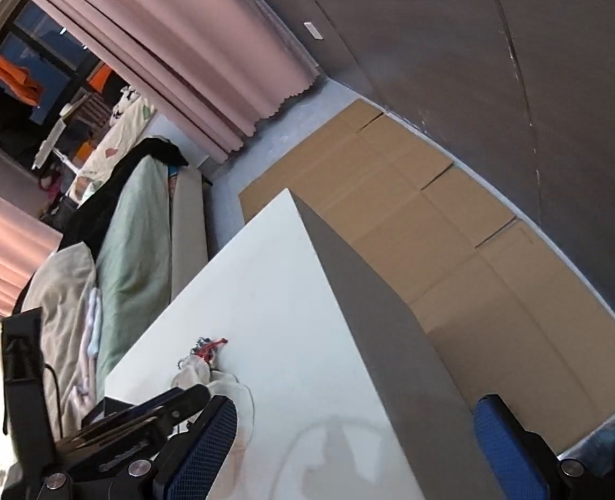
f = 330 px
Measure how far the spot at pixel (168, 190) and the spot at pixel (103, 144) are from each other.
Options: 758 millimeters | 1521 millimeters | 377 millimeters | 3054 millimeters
758 millimeters
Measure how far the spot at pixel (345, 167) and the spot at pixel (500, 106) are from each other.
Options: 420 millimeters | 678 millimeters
678 millimeters
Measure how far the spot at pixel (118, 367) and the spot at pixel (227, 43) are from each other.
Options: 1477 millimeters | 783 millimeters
1477 millimeters
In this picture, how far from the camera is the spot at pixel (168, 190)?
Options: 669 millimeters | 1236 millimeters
1236 millimeters
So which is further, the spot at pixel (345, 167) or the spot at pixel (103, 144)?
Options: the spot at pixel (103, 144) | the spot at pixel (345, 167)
the spot at pixel (103, 144)
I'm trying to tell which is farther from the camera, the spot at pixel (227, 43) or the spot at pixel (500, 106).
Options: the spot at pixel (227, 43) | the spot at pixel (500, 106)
the spot at pixel (227, 43)
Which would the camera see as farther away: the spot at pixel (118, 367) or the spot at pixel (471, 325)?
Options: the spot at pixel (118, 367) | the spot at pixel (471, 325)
the spot at pixel (471, 325)
